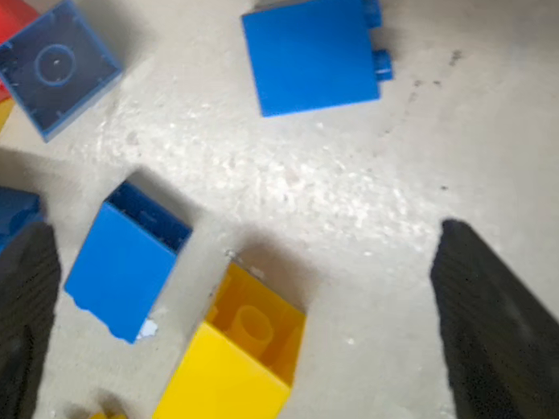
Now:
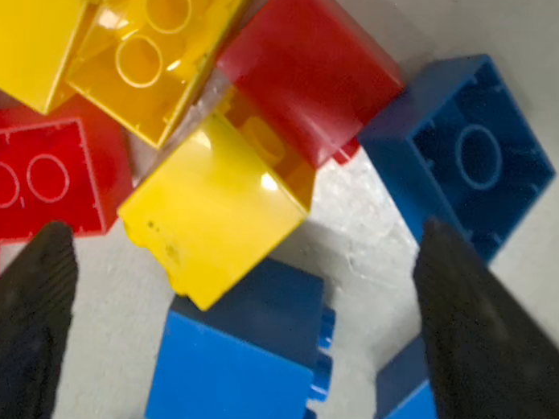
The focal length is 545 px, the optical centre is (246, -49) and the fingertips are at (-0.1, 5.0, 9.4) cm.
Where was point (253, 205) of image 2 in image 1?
out of view
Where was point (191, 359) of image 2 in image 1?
out of view
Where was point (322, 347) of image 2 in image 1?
[3, 228]
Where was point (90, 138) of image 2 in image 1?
out of view
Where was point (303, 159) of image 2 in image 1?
out of view
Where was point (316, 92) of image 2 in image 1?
out of view
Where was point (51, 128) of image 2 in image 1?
out of view
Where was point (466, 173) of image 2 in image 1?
[42, 76]
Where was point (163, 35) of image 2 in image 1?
out of view
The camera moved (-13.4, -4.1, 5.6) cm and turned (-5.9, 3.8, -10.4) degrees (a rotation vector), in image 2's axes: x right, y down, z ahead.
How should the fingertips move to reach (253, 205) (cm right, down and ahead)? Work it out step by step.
Match in image 1: out of view, so can't triangulate
Estimated depth ≈ 13.1 cm
Right of the camera ≈ 0.2 cm
Down from the camera ≈ 5.7 cm
From the fingertips = (right, down, depth) - fingertips = (0.2, 5.7, 13.1) - (-0.1, 5.0, 9.4) = (0.3, 0.7, 3.7) cm
Is that point where the fingertips would close? no
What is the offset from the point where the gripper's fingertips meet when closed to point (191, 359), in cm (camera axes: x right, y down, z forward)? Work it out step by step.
Match in image 1: out of view, so can't triangulate
Estimated depth ≈ 14.0 cm
Right of the camera ≈ -1.4 cm
Down from the camera ≈ 9.9 cm
From the fingertips = (right, down, depth) - fingertips = (-1.4, 9.9, 14.0) - (-0.1, 5.0, 9.4) = (-1.3, 4.9, 4.6) cm
Is that point where the fingertips would close? no
